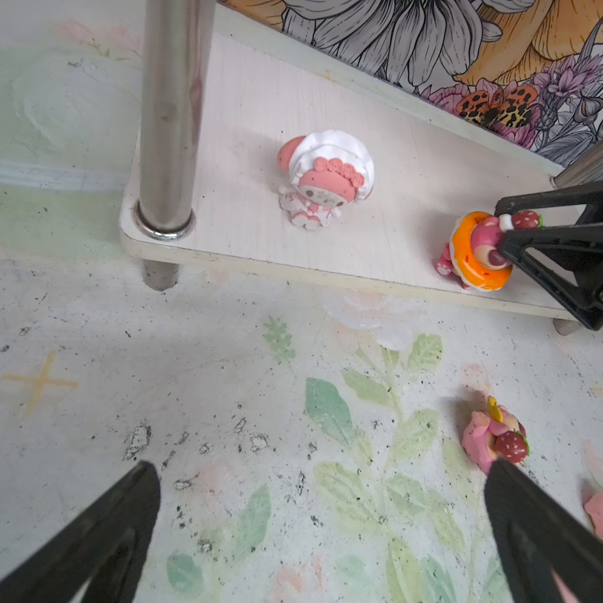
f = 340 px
Are my finger tips less than 40 centimeters off from the orange-rimmed toy? Answer: Yes
Are my finger tips less than 24 centimeters off from the yellow cross? Answer: Yes
Are my finger tips less than 40 centimeters off from the red strawberry at (510, 442)? Answer: Yes
